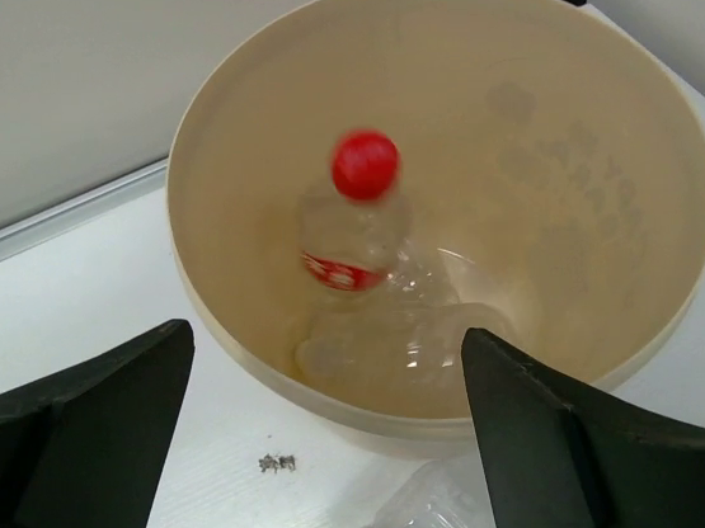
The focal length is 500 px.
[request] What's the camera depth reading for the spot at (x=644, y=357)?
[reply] about 179 millimeters
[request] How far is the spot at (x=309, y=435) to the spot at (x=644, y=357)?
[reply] about 282 millimeters
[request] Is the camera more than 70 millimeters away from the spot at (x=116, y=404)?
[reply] yes
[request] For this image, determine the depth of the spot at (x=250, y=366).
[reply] about 184 millimeters
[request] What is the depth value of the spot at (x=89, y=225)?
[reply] about 514 millimeters
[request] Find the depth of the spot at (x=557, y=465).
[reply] about 82 millimeters
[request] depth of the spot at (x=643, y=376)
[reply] about 403 millimeters
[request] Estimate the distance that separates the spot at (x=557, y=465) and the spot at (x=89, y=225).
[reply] about 536 millimeters
